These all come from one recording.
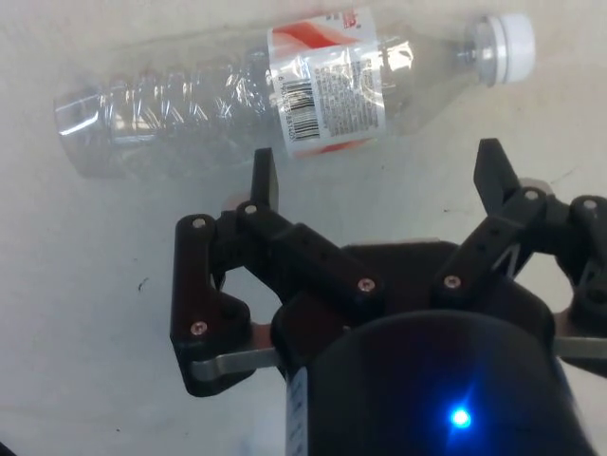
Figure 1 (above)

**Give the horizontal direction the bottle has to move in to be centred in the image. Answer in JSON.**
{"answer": "right"}

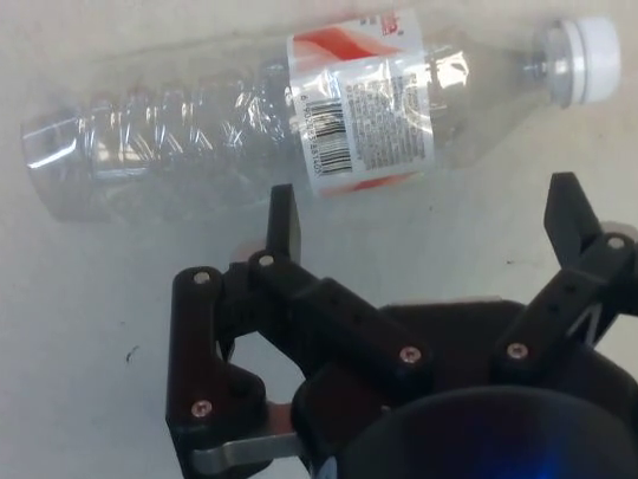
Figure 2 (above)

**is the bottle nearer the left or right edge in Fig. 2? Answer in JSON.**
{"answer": "left"}

